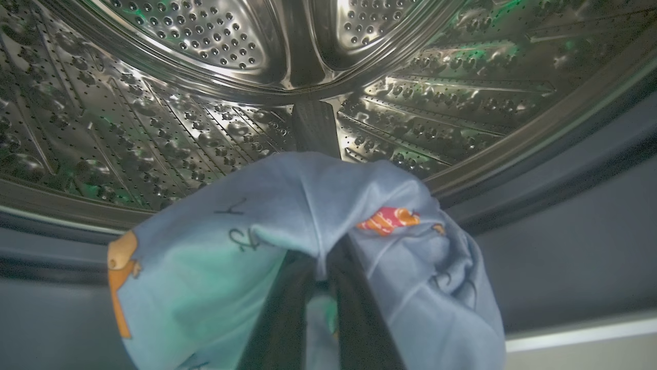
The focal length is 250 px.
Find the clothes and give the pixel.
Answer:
(221, 247)

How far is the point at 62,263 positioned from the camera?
0.122 metres
